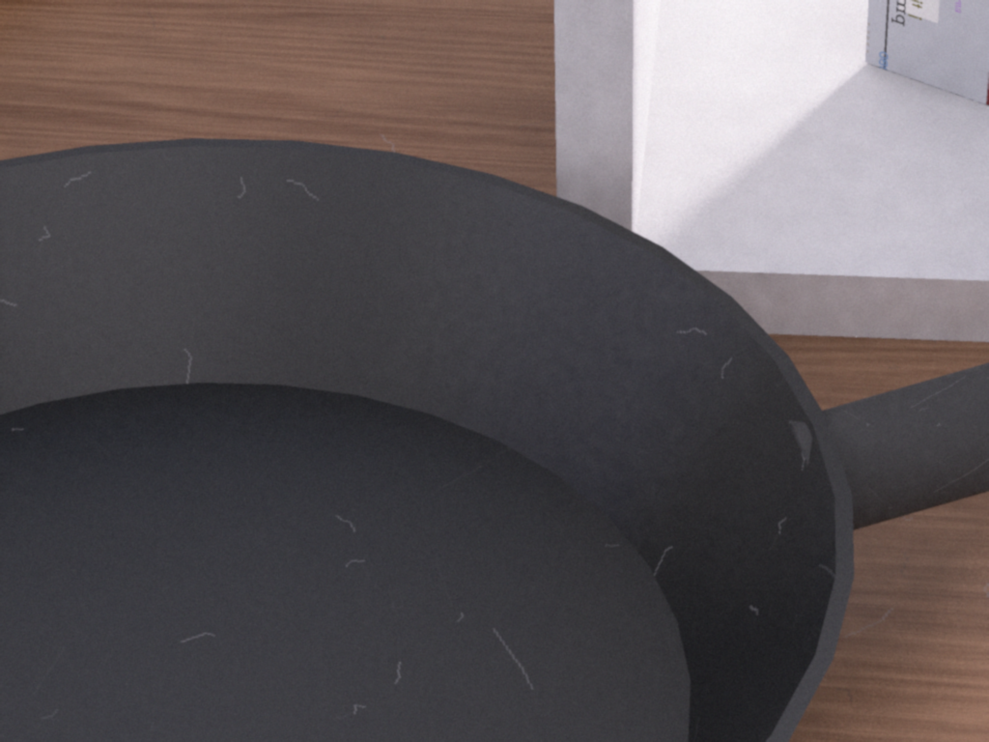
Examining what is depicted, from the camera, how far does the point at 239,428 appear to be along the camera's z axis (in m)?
0.630

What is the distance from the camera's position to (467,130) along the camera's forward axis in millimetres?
725

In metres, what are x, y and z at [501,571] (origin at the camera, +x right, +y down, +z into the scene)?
(0.001, 0.037, 0.593)

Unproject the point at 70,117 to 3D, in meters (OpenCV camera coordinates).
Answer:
(-0.097, -0.058, 0.733)

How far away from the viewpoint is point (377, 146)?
2.363 ft

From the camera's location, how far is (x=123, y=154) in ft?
2.090

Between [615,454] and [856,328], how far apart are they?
76 mm

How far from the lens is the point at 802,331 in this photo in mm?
658

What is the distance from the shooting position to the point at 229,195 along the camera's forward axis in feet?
2.094

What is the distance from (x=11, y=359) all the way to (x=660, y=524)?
13.8cm

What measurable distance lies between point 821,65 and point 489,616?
0.621ft

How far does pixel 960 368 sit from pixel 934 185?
0.047m

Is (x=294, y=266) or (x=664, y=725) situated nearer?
(x=664, y=725)

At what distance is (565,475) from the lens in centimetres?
61.5

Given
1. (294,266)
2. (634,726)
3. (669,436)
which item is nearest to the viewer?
(634,726)

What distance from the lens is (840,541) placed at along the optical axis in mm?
534

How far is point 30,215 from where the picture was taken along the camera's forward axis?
25.00 inches

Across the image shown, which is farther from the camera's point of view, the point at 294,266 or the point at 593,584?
the point at 294,266

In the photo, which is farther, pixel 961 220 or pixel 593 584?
pixel 961 220

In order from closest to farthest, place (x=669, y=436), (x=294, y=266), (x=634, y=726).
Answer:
(x=634, y=726) < (x=669, y=436) < (x=294, y=266)

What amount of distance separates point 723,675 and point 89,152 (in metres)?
0.176

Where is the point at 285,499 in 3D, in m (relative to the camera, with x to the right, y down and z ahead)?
(-0.040, 0.025, 0.612)

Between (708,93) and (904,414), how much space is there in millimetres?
165
